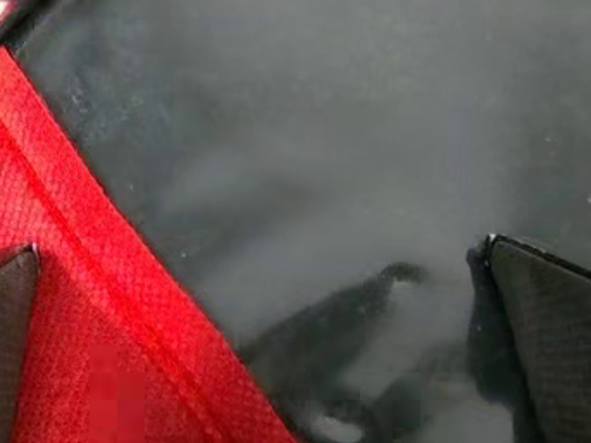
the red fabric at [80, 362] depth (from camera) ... 9.4 centimetres
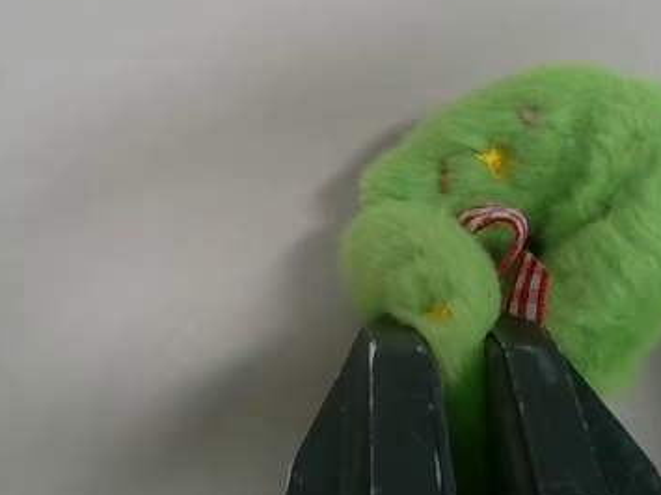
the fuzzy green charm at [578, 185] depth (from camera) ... 10.2 centimetres
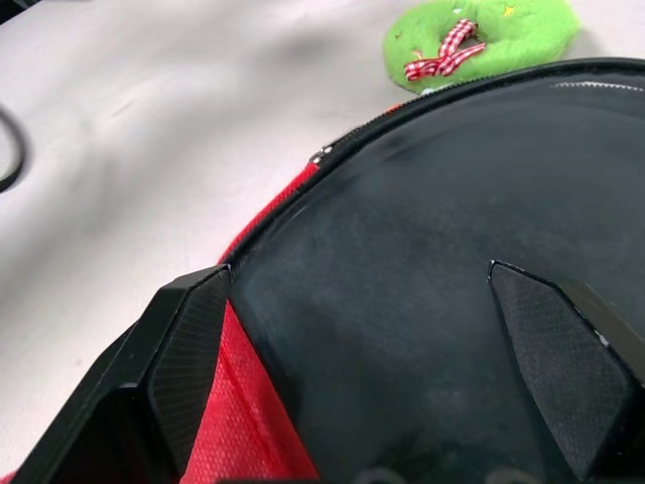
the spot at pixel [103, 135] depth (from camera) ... 25.9 centimetres
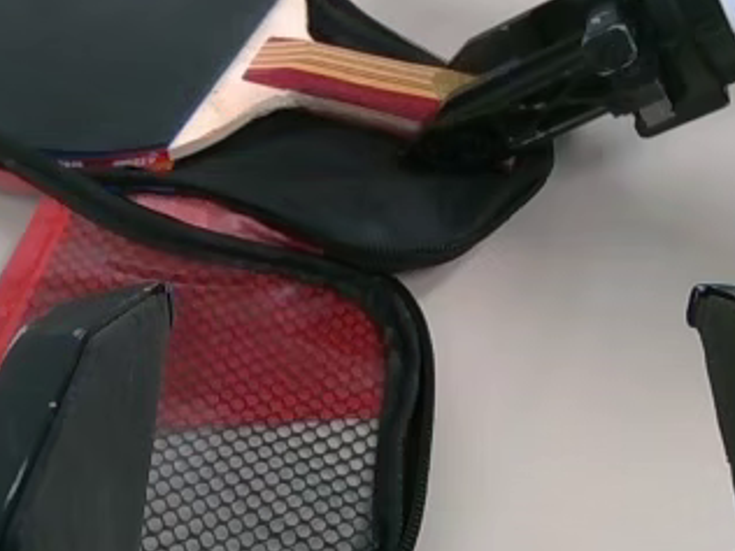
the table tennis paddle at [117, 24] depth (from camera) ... 35.3 centimetres
